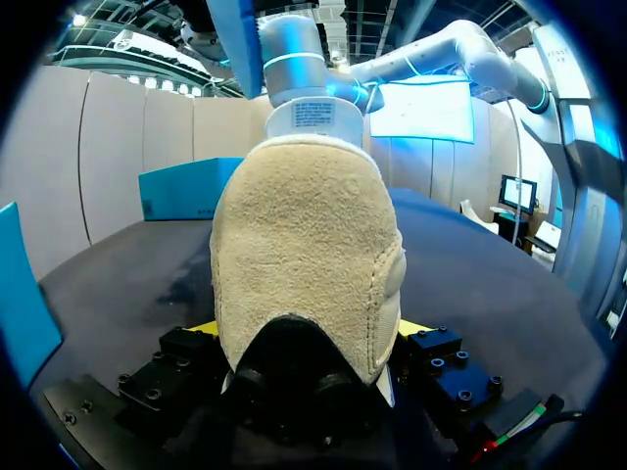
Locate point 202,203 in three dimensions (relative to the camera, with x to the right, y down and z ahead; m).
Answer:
(-0.256, -0.086, 0.431)

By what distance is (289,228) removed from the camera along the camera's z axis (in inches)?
2.38

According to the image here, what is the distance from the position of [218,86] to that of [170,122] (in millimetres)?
3548

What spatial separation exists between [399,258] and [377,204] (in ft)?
0.07

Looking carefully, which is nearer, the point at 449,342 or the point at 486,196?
the point at 449,342

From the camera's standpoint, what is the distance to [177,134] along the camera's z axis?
5.855ft

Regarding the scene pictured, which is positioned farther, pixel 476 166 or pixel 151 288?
pixel 476 166

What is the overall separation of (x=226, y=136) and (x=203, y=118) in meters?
0.42

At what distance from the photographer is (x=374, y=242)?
63mm

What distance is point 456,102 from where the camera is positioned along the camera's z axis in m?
1.16

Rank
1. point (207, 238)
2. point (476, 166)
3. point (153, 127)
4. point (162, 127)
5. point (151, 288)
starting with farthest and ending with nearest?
point (476, 166) → point (162, 127) → point (153, 127) → point (207, 238) → point (151, 288)

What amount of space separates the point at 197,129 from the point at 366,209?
2.81 metres

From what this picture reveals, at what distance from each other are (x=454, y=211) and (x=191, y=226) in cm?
72.1

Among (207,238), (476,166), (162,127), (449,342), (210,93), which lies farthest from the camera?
(210,93)

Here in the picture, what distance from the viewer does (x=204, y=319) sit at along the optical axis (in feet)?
0.48

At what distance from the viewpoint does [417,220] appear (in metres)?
0.42

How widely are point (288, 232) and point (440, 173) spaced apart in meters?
2.37

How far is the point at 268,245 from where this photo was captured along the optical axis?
0.06 meters

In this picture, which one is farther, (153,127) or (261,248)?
(153,127)

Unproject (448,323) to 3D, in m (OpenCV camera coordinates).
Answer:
(0.113, 0.070, 0.135)

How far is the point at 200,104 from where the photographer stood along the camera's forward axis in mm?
1906

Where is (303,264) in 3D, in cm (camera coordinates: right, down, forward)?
(-0.3, 0.7, 6.0)

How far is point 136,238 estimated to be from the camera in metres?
0.33
